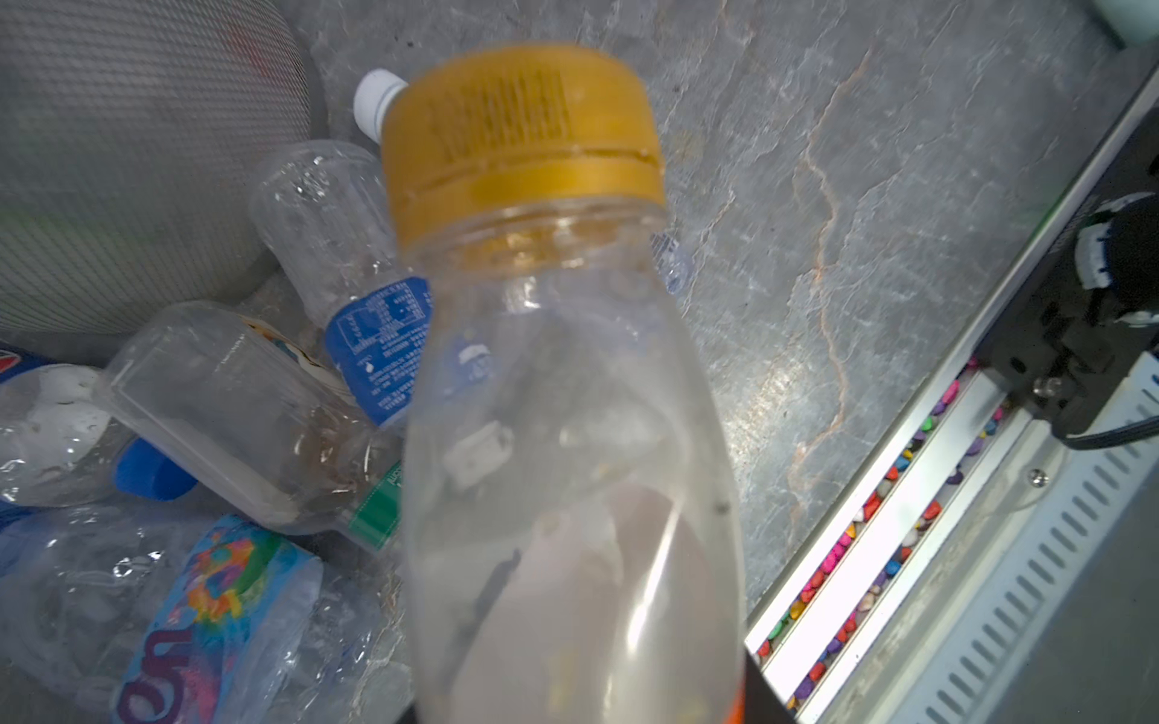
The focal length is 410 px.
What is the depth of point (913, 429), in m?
0.240
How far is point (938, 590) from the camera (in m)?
0.235
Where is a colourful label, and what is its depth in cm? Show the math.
Location: (243, 562)
Opposite edges: (161, 608), (242, 657)
Size in the image = sqrt((242 - 161)^2 + (657 - 608)^2) = 95 px
Real size: about 4.4 cm
Distance from the camera = focal length * real size / size in the image = 410 * 4.4 / 95 = 19.0 cm
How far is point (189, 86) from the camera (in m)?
0.157
